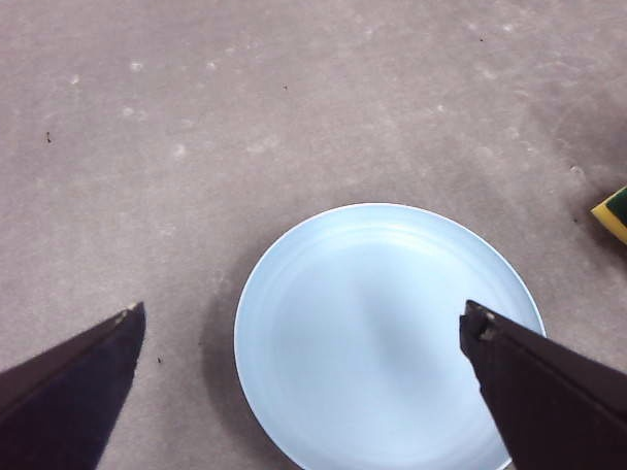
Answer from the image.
Along the gripper's pointing direction, would the sponge lie beyond a 530 millimetres advance? Yes or no? No
Would you need to slide right to line up with the sponge? Yes or no? Yes
How far should the hand move laterally to line up with the plate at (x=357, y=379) (millimetres)? Roughly is fine. Write numbers in words. Thirty-five millimetres to the right
How far forward along the gripper's axis does the plate sit relative to the gripper's fingertips (millimetres)? Roughly is fine. Write numbers in words. One hundred forty-three millimetres
